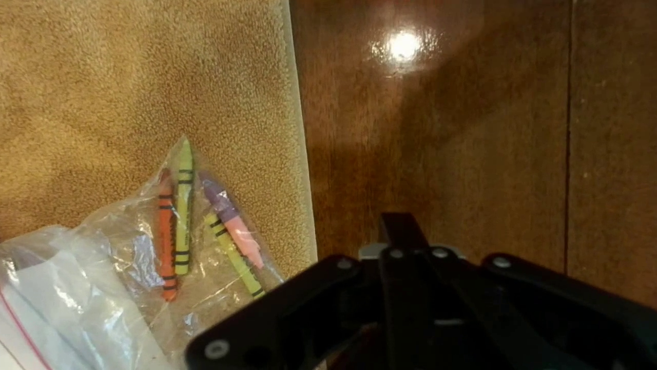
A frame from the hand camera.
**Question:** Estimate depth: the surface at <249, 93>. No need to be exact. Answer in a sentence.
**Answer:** The estimated depth of the surface at <249, 93> from the camera is 24 cm.

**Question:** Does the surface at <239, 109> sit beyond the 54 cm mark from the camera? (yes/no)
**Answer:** no

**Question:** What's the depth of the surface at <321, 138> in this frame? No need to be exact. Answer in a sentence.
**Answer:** The camera is separated from the surface at <321, 138> by 25 cm.

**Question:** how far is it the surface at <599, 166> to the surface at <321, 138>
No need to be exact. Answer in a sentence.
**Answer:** Going straight from the surface at <599, 166> to the surface at <321, 138> covers 19 cm.

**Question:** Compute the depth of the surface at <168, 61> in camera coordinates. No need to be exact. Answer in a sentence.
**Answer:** The range from the camera to the surface at <168, 61> is 24 cm.

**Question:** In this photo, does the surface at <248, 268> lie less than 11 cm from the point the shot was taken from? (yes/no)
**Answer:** no

